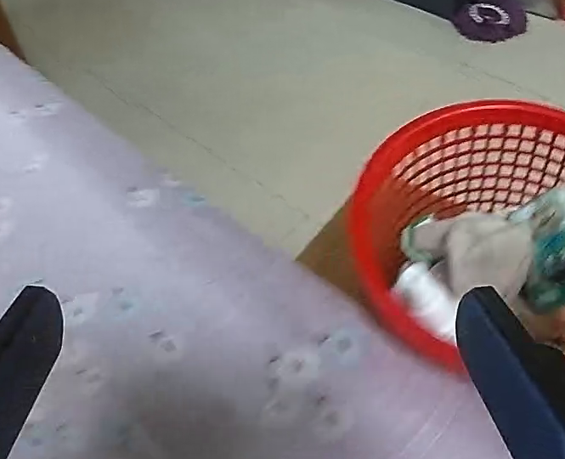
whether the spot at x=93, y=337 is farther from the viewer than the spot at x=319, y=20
no
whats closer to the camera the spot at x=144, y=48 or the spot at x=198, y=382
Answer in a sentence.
Of the spot at x=144, y=48 and the spot at x=198, y=382, the shallower in depth is the spot at x=198, y=382.
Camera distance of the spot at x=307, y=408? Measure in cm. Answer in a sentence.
The camera is separated from the spot at x=307, y=408 by 26.0 cm.
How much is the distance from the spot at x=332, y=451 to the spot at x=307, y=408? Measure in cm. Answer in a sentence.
The Euclidean distance from the spot at x=332, y=451 to the spot at x=307, y=408 measures 2.7 cm.
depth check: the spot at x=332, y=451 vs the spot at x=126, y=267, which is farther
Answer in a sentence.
In terms of distance to the camera, between the spot at x=332, y=451 and the spot at x=126, y=267 the larger belongs to the spot at x=126, y=267.
